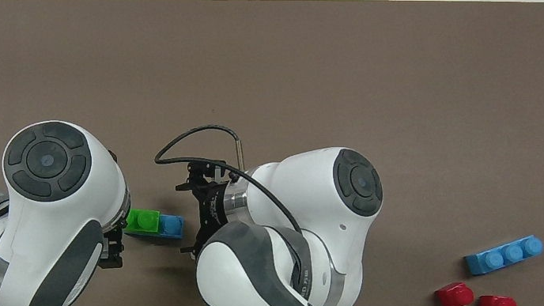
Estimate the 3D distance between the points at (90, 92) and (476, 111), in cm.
62.9
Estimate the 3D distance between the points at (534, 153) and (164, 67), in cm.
61.7
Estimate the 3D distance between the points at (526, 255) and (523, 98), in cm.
26.4
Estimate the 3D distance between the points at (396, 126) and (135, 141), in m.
0.42
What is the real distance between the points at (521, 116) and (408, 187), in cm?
22.1
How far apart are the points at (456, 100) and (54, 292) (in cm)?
72.6
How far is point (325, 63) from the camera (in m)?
0.89
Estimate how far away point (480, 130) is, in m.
0.88
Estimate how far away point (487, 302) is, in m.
0.83
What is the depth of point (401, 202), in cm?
86.5
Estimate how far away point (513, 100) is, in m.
0.88
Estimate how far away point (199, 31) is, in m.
0.89
